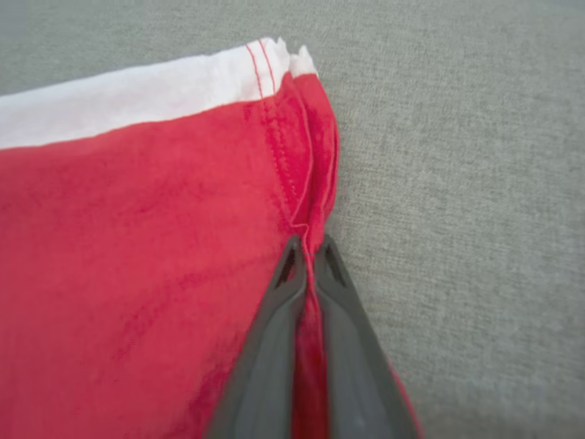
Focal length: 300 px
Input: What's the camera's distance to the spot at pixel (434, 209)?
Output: That's 0.112 meters.
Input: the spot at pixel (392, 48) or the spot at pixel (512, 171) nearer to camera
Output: The nearer one is the spot at pixel (512, 171).
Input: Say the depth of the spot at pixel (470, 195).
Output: It's about 0.113 meters away.
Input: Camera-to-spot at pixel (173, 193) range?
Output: 0.126 meters, roughly.
